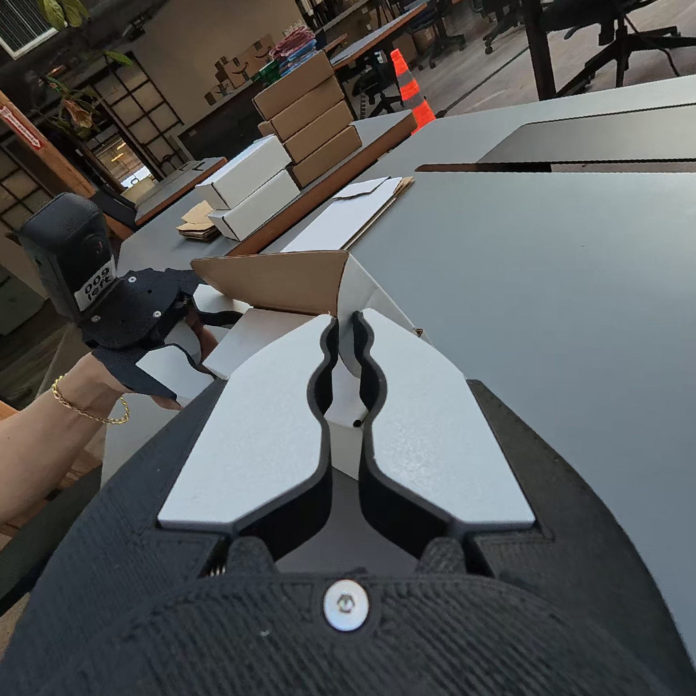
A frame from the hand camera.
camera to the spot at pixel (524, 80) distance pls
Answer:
284.9 cm.
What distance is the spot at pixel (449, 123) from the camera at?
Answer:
68.8 cm.
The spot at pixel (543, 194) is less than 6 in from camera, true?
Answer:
Nope.
